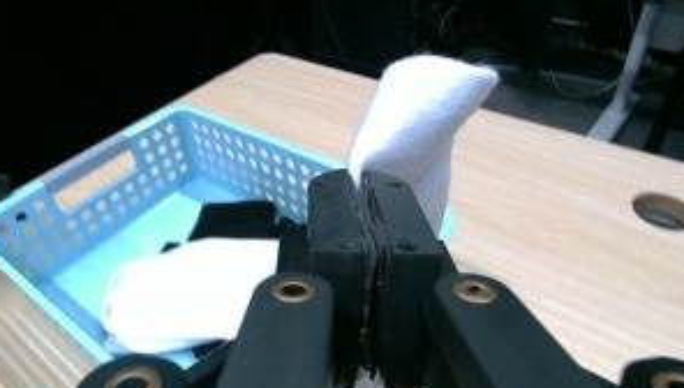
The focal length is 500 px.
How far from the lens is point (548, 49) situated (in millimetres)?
2047

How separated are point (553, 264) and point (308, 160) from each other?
0.21 m

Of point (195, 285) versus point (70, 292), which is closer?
point (195, 285)

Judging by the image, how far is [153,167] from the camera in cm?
46.2

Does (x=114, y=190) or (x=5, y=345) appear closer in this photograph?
(x=5, y=345)

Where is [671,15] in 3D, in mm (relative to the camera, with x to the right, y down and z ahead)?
(938, -513, 1474)

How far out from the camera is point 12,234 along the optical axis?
0.37m

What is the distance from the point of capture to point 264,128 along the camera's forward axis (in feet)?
1.92

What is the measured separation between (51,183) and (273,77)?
0.36 m

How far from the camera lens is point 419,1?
1.90 m

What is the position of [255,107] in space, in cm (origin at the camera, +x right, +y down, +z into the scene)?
(-11.0, -10.9, 62.2)

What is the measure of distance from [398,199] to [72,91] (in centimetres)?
139.9

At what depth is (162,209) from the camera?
475 millimetres

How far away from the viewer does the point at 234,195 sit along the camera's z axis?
0.48 metres

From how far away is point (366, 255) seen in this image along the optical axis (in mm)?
81

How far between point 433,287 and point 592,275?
0.38m

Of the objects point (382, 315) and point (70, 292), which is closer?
point (382, 315)
